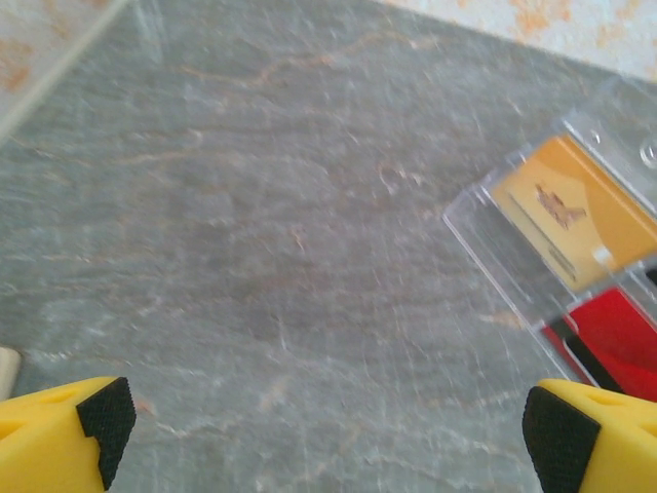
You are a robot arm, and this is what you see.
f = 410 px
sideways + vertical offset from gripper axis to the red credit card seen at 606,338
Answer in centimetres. right: 16.5 centimeters / down: 8.1 centimeters
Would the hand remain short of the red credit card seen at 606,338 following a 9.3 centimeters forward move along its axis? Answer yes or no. yes
